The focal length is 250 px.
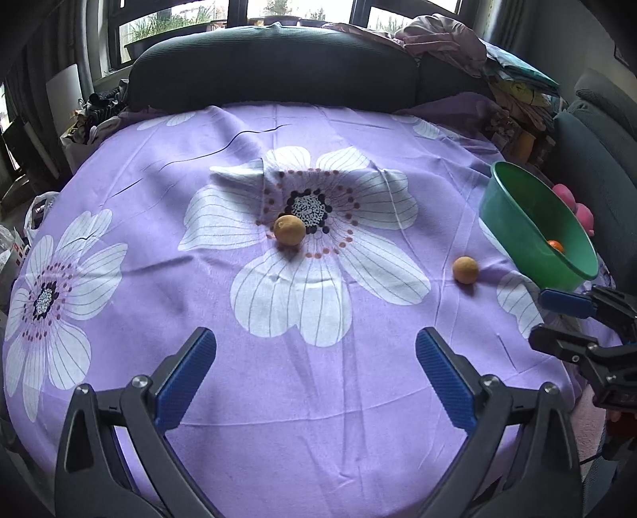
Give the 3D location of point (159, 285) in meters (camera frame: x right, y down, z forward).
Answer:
(-0.117, 0.018, 0.150)

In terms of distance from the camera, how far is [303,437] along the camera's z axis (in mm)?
105

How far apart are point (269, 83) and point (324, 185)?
40.4 centimetres

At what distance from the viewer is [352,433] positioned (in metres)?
0.111

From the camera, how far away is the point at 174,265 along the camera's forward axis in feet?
0.513

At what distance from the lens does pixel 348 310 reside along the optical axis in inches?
7.10

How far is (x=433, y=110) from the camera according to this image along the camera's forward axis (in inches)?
20.05

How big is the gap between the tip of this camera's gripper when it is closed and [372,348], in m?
0.054

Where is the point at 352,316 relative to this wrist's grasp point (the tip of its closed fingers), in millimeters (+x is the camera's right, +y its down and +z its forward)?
(25, 6, 47)

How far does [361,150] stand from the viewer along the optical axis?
0.314 metres

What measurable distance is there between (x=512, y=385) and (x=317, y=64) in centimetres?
64.9

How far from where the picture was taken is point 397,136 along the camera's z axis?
0.399m

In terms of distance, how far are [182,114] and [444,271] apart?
55.4 centimetres

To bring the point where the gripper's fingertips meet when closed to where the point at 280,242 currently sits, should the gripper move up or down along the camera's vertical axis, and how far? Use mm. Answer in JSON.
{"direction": "up", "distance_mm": 51}

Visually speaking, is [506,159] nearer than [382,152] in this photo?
No

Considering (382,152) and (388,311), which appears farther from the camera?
(382,152)

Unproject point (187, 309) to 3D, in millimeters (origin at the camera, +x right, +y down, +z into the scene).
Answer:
(-83, 31, 136)

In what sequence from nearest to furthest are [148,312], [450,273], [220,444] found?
1. [220,444]
2. [148,312]
3. [450,273]

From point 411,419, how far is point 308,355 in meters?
0.079

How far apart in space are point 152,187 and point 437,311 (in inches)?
13.07

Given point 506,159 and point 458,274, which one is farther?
point 506,159

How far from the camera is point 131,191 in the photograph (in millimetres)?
232

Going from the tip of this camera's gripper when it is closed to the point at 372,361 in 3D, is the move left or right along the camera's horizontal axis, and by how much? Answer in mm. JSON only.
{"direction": "right", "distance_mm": 36}

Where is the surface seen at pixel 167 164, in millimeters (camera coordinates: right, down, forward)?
(-197, -124, 254)

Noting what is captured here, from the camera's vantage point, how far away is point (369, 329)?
0.171 meters

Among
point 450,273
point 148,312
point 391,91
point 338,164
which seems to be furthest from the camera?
point 391,91

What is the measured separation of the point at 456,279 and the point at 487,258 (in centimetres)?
4.3
